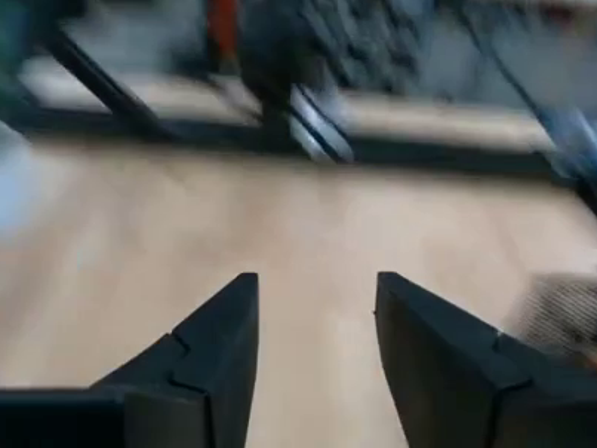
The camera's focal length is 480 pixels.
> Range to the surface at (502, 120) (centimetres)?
63.9
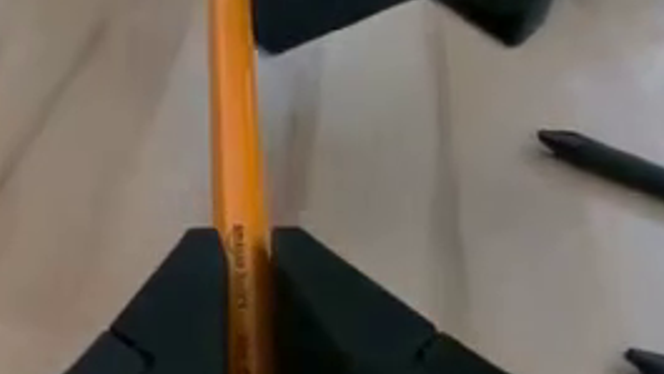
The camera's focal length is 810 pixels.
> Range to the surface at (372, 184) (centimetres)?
24.0
